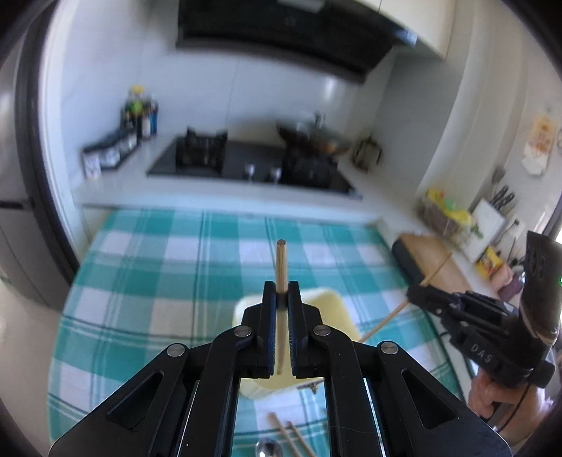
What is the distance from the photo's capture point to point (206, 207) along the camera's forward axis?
0.57 metres

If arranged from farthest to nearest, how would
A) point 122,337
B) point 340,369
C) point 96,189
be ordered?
point 96,189 → point 122,337 → point 340,369

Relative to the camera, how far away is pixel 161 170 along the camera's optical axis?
59.4cm

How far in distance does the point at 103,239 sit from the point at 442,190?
1.29 m

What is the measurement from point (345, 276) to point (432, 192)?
0.62 m

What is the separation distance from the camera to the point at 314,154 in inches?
29.19

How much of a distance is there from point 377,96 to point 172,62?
3.517ft

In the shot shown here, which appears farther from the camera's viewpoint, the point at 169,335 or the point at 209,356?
the point at 169,335

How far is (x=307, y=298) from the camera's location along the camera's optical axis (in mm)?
315

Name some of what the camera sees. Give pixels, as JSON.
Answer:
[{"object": "pale wooden chopstick", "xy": [281, 264]}]

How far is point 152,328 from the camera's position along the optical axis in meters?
0.31

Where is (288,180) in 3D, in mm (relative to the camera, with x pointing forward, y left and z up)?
(730, -30, 179)

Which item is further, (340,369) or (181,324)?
(181,324)

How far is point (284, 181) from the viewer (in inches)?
28.26

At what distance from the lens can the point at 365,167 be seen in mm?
1085

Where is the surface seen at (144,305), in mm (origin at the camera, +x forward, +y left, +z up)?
(336, 253, -136)

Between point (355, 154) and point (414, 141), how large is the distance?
0.38m

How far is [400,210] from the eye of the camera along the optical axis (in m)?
0.80
